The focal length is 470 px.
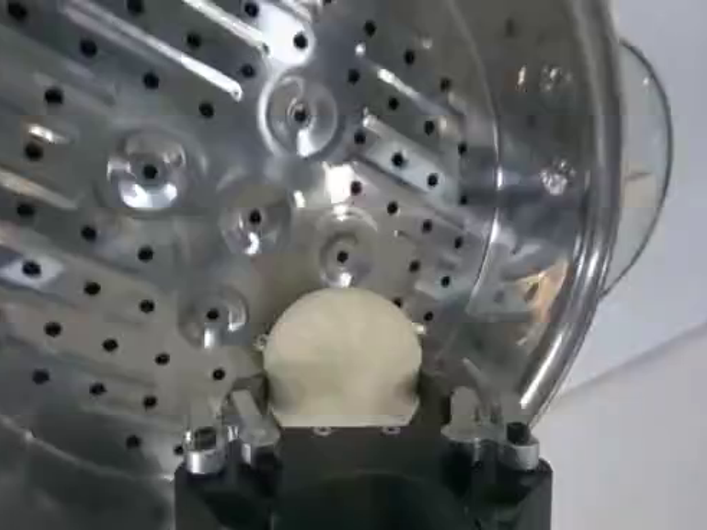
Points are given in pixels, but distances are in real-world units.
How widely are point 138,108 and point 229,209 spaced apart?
56 millimetres

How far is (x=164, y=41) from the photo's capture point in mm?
186

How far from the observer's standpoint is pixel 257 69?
204 mm

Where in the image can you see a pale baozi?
(341, 356)

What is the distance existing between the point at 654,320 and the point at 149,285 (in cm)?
62.5

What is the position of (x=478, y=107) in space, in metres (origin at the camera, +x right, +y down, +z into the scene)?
(0.066, -0.084, 0.257)

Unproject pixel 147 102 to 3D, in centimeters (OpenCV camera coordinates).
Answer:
(-8.5, -6.7, 18.9)

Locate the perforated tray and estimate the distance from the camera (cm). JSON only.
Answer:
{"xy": [149, 216], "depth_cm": 20.1}

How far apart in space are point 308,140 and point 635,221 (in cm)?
46.5

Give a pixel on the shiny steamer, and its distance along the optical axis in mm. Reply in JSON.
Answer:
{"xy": [563, 258], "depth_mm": 230}

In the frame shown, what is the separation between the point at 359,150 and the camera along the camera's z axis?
0.767 feet

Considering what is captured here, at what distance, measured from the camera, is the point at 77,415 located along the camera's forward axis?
21.1 cm

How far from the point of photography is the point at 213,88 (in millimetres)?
198

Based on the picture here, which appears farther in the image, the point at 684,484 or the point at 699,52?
the point at 699,52

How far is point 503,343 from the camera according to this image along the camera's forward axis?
24.7 centimetres

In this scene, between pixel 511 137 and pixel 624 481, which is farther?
pixel 624 481

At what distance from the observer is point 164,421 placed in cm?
22.7

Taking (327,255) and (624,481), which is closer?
(327,255)

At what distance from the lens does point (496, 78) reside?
247 mm

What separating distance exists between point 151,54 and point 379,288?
153 mm
